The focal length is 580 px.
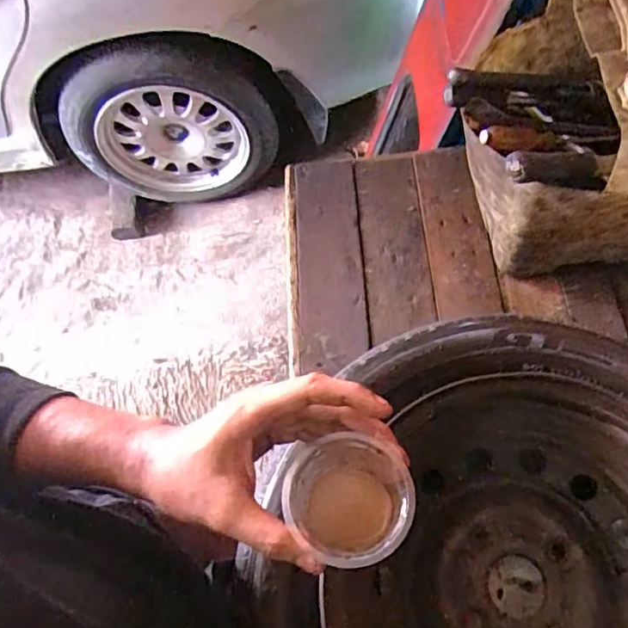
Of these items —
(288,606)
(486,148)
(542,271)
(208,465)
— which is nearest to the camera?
(208,465)

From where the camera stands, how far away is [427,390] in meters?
0.587

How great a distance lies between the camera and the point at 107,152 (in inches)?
65.76

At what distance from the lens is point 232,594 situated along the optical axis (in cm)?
50.4

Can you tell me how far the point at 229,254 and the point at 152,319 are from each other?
29.3 cm

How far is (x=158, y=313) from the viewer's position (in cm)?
174.6

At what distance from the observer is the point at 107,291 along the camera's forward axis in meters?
1.750

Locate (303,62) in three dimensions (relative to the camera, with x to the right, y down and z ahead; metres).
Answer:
(-0.023, -0.644, 1.489)

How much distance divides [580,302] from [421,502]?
14.92 inches

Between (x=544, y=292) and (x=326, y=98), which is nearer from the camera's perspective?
(x=544, y=292)

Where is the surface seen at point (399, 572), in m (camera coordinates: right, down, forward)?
(0.092, 0.276, 0.607)

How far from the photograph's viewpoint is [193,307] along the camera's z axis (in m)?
1.740

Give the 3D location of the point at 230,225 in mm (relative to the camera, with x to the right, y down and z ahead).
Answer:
(-249, -269, 1791)

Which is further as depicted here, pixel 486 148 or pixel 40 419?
pixel 486 148

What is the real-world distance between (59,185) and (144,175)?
0.904 feet

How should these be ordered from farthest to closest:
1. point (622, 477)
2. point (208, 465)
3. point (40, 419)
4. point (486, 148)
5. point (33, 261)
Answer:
point (33, 261)
point (486, 148)
point (622, 477)
point (40, 419)
point (208, 465)

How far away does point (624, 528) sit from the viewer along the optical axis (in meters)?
0.596

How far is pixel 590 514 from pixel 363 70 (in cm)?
128.8

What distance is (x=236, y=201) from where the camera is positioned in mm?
1829

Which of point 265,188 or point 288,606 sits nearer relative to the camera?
point 288,606

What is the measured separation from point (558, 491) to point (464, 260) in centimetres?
35.3

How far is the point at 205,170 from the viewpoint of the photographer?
69.47 inches

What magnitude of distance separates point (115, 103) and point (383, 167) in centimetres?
89.8
